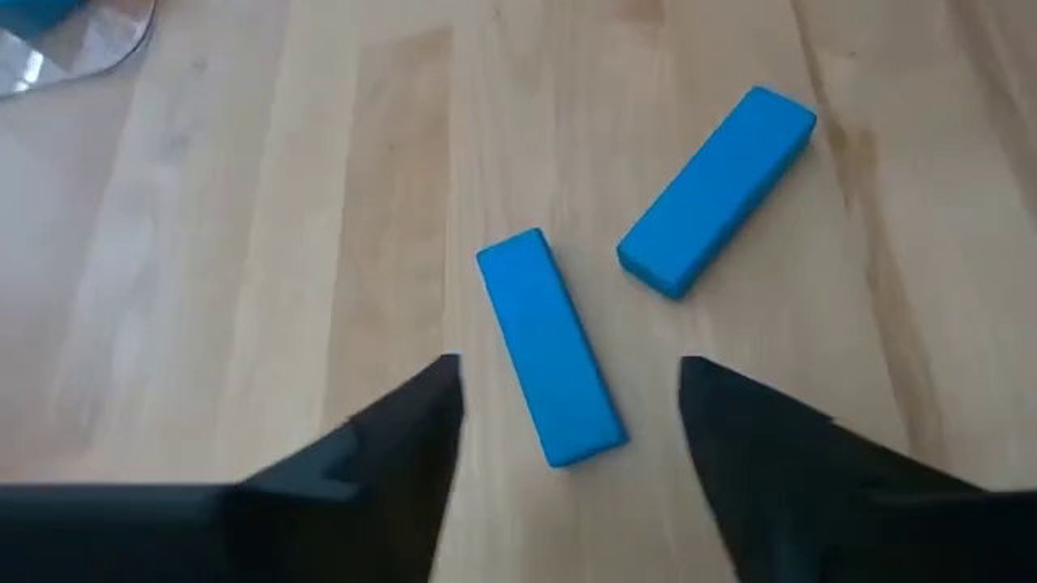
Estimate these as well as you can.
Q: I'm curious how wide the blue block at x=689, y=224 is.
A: 26mm
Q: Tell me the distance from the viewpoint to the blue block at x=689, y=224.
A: 168mm
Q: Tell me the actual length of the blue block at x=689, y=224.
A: 78mm
